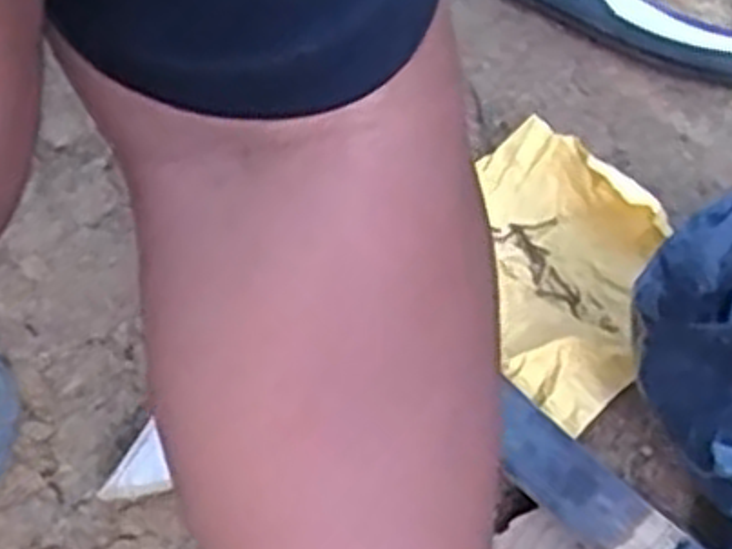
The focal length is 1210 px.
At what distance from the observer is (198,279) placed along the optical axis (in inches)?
11.88

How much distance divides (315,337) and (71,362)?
283 mm

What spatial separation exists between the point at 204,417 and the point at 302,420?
30mm

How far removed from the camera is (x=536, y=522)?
48.1cm

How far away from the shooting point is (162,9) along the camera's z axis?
0.239 meters

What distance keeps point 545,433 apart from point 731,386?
0.293 ft

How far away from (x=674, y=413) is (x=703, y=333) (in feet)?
0.112

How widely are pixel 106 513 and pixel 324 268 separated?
0.250 metres

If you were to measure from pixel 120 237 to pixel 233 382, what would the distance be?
11.89 inches

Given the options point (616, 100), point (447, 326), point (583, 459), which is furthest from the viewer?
point (616, 100)

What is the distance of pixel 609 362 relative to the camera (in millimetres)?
526

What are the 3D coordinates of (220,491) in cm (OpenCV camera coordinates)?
(-3.6, 5.5, 31.6)

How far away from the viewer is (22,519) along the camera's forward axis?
1.617ft

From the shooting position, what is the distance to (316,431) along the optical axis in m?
0.295

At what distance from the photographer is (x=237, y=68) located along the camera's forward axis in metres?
0.248

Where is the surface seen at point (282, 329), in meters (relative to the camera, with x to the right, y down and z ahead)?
(-0.019, 0.013, 0.291)

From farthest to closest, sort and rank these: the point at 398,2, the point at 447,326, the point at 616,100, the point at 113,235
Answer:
1. the point at 616,100
2. the point at 113,235
3. the point at 447,326
4. the point at 398,2

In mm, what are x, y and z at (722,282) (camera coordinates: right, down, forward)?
(158, 4, 528)

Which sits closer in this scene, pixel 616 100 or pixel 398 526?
pixel 398 526

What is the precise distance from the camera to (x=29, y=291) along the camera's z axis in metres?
0.573

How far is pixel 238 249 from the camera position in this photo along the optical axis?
0.291 m

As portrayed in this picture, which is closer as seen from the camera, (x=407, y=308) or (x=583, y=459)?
(x=407, y=308)

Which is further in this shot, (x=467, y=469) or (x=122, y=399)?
(x=122, y=399)
